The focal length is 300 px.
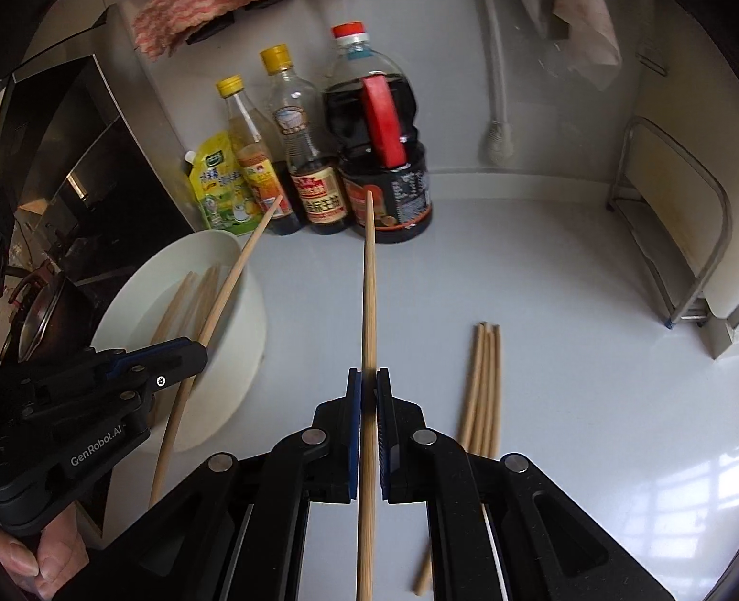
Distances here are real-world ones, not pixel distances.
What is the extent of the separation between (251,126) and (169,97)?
0.20 m

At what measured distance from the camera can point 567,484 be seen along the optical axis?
0.15 metres

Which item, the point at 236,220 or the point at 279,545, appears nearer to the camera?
the point at 279,545

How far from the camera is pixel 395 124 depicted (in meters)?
0.24

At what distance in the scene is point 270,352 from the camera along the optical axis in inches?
11.68

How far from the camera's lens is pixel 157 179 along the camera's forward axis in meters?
0.34

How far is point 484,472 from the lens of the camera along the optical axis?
66 mm

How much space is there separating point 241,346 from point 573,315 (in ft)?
1.05

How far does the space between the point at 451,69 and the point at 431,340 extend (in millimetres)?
316

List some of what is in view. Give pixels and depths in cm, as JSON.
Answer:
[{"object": "counter", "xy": [580, 369], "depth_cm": 21.0}, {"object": "bowl", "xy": [250, 321], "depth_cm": 25.6}]

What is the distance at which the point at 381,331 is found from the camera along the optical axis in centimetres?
28.4

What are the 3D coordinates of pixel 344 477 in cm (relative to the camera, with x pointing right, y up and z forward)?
(-0.6, -4.5, 6.5)

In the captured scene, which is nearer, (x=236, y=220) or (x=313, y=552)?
(x=313, y=552)

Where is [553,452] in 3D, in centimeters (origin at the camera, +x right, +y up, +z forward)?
(14.7, -11.9, 17.6)

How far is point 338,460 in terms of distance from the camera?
0.07m

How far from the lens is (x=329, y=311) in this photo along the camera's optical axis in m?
0.31

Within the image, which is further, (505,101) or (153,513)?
(505,101)

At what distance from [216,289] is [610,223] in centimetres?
55.2
